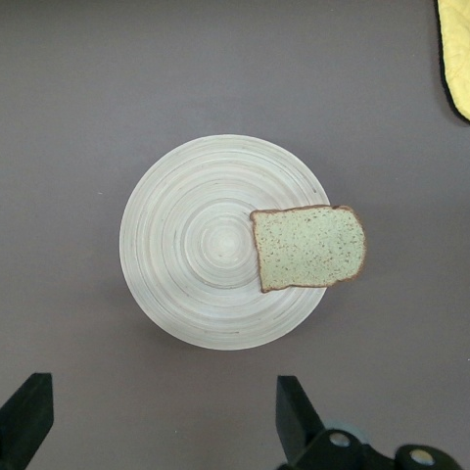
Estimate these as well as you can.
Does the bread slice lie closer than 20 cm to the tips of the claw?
no
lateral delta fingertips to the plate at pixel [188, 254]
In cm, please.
right 0.7 cm
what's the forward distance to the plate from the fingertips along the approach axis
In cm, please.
38.7 cm
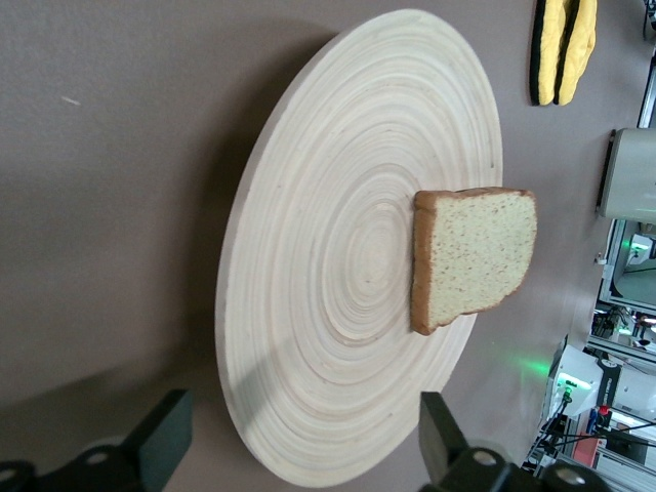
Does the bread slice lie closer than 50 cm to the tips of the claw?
yes
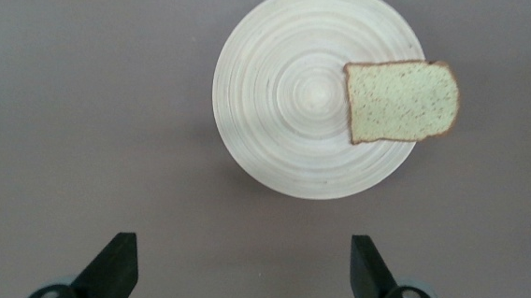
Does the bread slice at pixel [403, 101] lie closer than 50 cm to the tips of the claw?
yes
